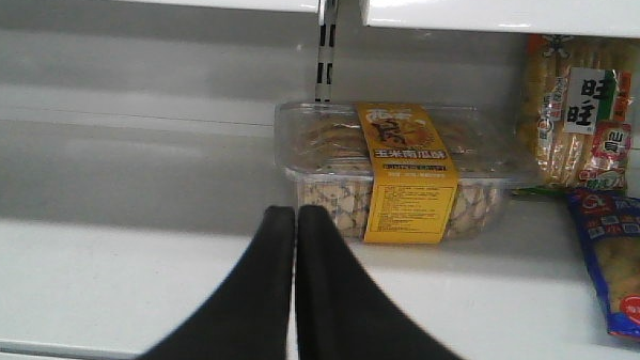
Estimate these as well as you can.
### Is the yellow label at [405, 172] rightward of where the gripper currently is?
Yes

### How far forward must the end effector still travel before its fingertips draw even with the yellow label at [405, 172] in cm?
30.3 cm

